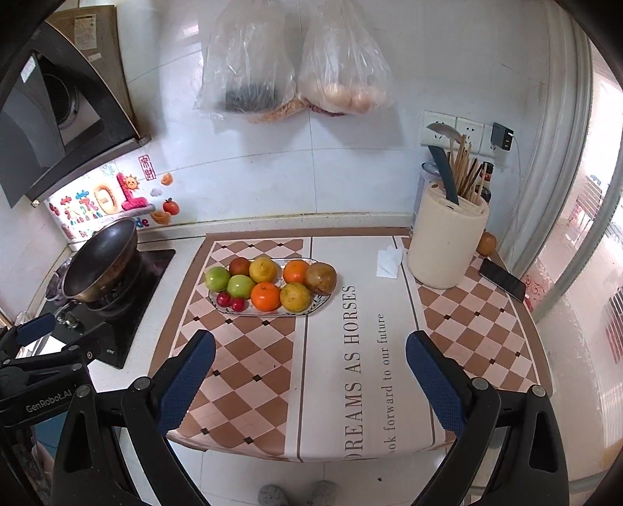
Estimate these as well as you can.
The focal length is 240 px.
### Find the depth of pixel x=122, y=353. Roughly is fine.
Depth: 42cm.

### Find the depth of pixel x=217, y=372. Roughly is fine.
Depth: 41cm.

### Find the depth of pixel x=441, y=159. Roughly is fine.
Depth: 37cm.

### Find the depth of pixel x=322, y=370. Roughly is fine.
Depth: 40cm.

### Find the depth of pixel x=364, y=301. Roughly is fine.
Depth: 50cm.

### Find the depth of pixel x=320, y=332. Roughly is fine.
Depth: 46cm.

